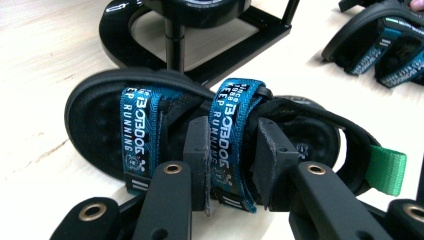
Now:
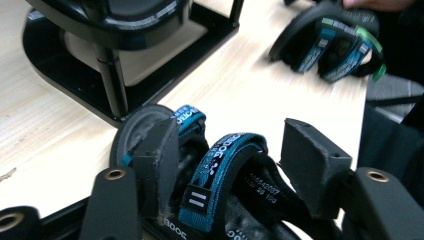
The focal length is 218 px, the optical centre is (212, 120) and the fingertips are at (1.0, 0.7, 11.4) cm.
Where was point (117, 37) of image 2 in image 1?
[188, 13]
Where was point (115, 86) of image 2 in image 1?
[177, 63]
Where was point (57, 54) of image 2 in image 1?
[125, 40]
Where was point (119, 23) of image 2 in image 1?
[190, 1]
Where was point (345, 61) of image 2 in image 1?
[409, 64]
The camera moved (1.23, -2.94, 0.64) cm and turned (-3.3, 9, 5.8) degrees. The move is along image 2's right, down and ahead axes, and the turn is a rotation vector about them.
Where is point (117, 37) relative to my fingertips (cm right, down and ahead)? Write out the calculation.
Match in image 1: (188, 13)
Lens distortion: small
Without the rotation = (188, 13) rotated by (3.3, -9, -5.8) degrees = (139, -2)
Shift in y = -2 - 37 = -39 px
Pixels from centre = -2 - 120 = -122 px
Depth = (focal length * move down - pixels from centre * move ahead) / shift = (218 * (-2.94) - (-122) * 0.64) / (-39) = (-640.92 - (-78.08)) / (-39) = -562.84 / (-39) = 14.4 cm
Right of the camera = (x - centre x) * depth / focal length = (117 - 212) * 14.4 / 218 = -6.3 cm
Down from the camera = (y - centre y) * depth / focal length = (37 - 120) * 14.4 / 218 = -5.5 cm
From the fingertips = (right, down, depth) - fingertips = (-6.3, -5.5, 14.4) - (1.0, 0.7, 11.4) = (-7.3, -6.2, 3.0) cm
If I closed now, would that point be between the fingertips? no
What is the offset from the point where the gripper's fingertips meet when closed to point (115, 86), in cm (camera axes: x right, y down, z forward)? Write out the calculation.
Match in image 1: (177, 63)
Lens distortion: small
Without the rotation = (177, 63) rotated by (3.3, -9, -5.8) degrees = (133, 53)
Shift in y = 53 - 86 = -33 px
Pixels from centre = 53 - 120 = -67 px
Depth = (focal length * move down - pixels from centre * move ahead) / shift = (218 * (-2.94) - (-67) * 0.64) / (-33) = (-640.92 - (-42.88)) / (-33) = -598.04 / (-33) = 18.1 cm
Right of the camera = (x - centre x) * depth / focal length = (115 - 212) * 18.1 / 218 = -8.1 cm
Down from the camera = (y - centre y) * depth / focal length = (86 - 120) * 18.1 / 218 = -2.8 cm
From the fingertips = (right, down, depth) - fingertips = (-8.1, -2.8, 18.1) - (1.0, 0.7, 11.4) = (-9.1, -3.5, 6.7) cm
If I closed now, would that point be between the fingertips? no
